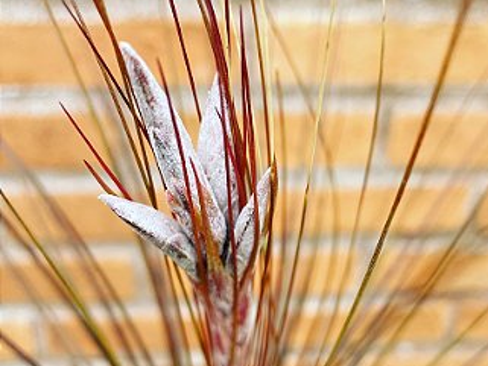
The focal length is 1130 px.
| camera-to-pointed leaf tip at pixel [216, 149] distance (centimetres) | 51 |
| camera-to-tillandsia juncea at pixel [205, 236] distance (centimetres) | 49 |
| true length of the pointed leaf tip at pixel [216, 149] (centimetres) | 6 |
